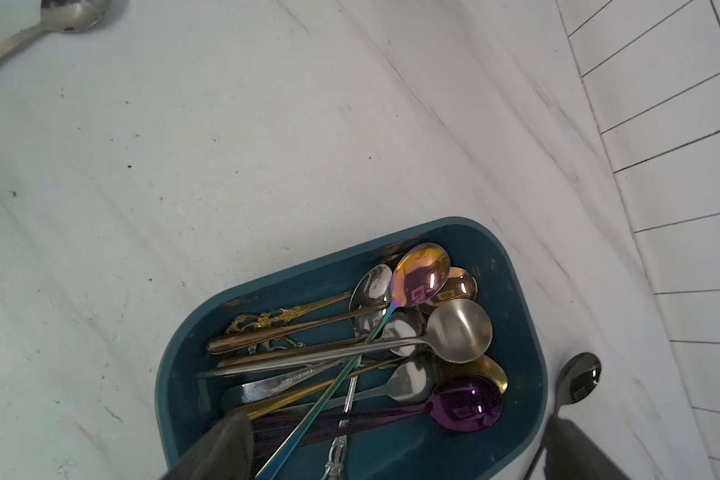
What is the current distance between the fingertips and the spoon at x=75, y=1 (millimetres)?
roughly 341 mm
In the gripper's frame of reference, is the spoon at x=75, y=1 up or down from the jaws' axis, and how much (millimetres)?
105 mm up
